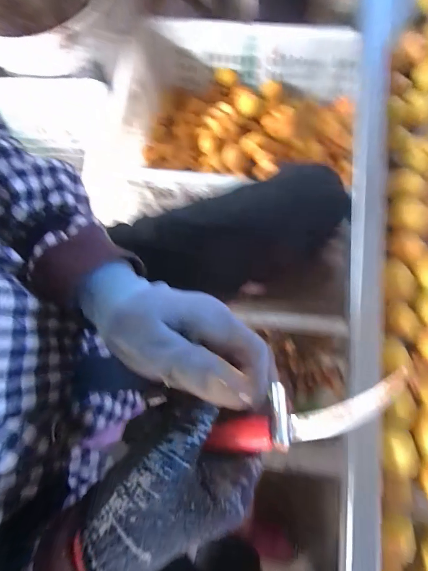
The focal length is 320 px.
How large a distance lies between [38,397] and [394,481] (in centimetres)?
30.3

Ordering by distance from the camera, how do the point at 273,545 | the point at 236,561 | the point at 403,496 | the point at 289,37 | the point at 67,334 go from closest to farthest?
the point at 67,334
the point at 403,496
the point at 236,561
the point at 289,37
the point at 273,545

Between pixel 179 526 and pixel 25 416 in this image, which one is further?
pixel 25 416

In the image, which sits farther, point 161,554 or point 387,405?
point 387,405

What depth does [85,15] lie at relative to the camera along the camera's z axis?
1.726 feet

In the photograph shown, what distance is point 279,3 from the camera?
2.143 ft

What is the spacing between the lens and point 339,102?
74.1 cm

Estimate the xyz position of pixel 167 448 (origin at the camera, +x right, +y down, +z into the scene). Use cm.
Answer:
(-2.4, 8.6, 18.2)

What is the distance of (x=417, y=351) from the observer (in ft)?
1.028

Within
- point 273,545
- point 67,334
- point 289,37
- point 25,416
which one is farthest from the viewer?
point 273,545

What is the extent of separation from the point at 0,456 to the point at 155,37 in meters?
0.777

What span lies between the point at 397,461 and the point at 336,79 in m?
0.746

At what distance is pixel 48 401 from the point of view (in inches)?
8.78

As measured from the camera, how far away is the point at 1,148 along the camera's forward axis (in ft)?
0.824

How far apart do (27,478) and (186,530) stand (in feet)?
0.356

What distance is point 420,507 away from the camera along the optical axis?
300mm

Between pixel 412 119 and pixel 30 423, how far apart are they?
19.17 inches

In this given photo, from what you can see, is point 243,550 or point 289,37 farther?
point 289,37

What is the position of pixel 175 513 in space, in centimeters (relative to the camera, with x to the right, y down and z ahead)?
(-1.9, 11.6, 17.5)

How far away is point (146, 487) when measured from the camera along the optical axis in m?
0.174

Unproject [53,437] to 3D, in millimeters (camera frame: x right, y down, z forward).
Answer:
(-105, 99, 225)

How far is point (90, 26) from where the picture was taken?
542 millimetres

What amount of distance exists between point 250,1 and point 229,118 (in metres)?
0.274
